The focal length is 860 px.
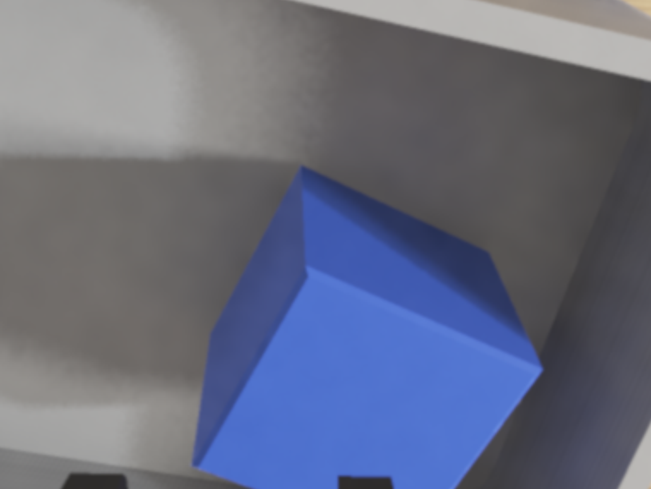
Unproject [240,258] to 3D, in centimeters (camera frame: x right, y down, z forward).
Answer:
(-1.4, 0.2, 13.7)

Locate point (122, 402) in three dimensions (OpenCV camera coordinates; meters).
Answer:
(-0.035, 0.027, 0.149)

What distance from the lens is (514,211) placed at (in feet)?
0.445

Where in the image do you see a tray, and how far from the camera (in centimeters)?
(122,194), 13.1 centimeters

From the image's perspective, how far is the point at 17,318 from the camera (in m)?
0.141

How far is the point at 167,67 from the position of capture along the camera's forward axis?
0.403 feet

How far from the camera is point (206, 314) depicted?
142 mm

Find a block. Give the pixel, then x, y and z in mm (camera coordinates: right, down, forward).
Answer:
(358, 356), at (4, 14, 106)

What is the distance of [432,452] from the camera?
4.47 inches

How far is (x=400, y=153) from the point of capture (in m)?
0.130

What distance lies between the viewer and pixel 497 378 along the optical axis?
0.356ft

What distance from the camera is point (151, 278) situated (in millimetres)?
138
